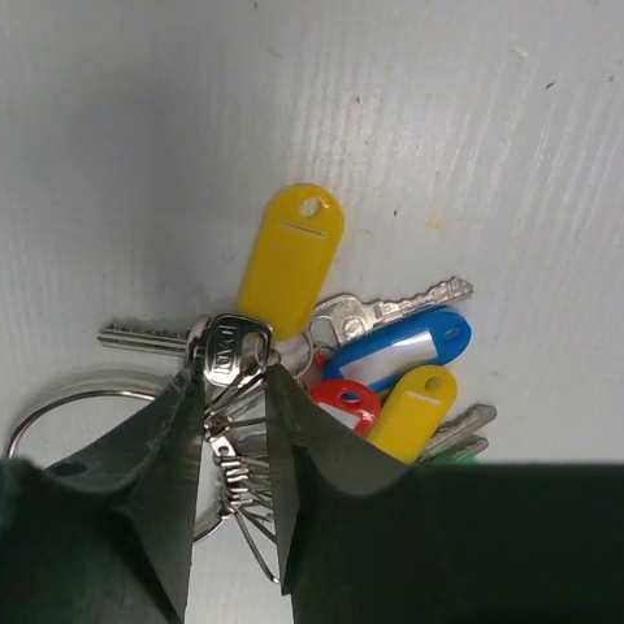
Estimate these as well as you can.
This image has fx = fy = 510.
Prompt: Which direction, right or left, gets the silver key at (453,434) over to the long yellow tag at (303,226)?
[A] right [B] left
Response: B

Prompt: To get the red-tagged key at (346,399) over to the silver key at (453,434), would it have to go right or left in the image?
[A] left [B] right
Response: B

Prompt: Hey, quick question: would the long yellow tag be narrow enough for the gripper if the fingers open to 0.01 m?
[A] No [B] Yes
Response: A

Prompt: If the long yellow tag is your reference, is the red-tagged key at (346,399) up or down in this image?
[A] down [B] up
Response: A

